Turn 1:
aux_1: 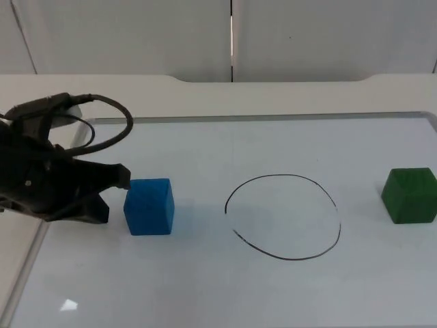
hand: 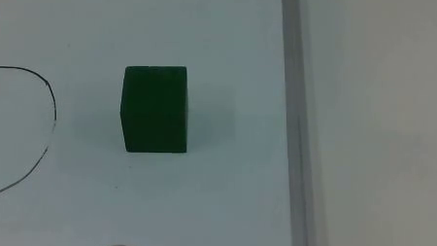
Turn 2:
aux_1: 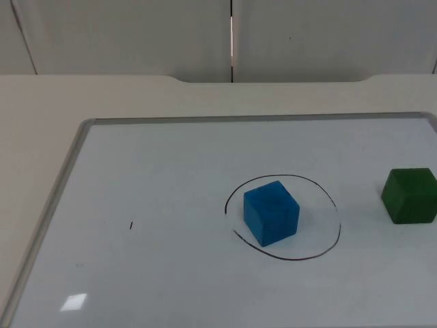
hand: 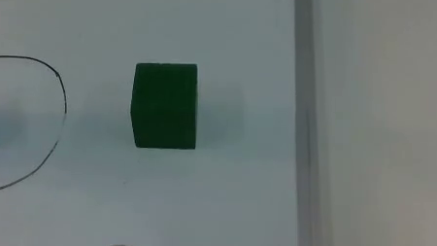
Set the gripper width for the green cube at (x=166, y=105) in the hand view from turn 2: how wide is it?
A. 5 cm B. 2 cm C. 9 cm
A.
